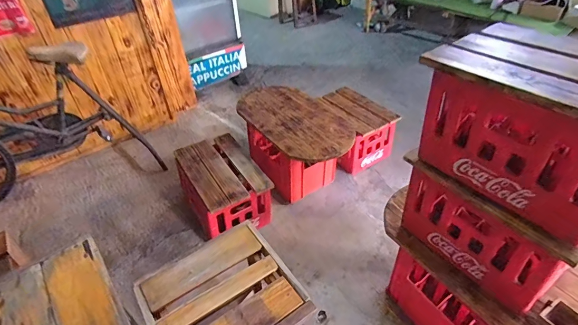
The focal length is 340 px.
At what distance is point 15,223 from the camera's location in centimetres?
160.2

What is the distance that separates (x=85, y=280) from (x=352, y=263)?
38.04 inches

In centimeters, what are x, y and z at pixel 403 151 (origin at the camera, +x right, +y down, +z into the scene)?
(75.4, -7.5, 223.7)

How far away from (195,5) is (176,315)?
6.363 feet

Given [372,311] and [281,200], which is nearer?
[372,311]

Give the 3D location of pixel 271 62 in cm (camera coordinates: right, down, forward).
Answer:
(-14.1, -79.7, 270.2)

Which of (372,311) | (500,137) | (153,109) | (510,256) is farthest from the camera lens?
(153,109)

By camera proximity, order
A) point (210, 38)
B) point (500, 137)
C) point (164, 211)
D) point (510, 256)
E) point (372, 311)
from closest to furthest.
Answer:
point (500, 137)
point (510, 256)
point (372, 311)
point (164, 211)
point (210, 38)

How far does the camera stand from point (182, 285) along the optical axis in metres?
0.895

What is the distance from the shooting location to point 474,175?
0.791m

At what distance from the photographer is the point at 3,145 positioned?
156.2 cm

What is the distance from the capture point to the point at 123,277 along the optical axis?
4.636 ft

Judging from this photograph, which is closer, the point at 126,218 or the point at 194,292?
the point at 194,292

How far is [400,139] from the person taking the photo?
7.329 feet

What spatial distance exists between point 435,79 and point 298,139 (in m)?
0.751

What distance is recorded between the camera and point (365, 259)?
4.622 feet

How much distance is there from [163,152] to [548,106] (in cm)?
171.9

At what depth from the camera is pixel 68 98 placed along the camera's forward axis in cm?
174.2

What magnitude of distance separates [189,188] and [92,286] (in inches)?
30.25

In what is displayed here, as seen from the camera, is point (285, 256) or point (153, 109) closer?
point (285, 256)

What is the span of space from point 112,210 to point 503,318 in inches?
62.89

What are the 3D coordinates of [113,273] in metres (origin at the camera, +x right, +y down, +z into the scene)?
(-0.733, 0.463, 1.413)

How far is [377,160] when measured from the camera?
1.798m
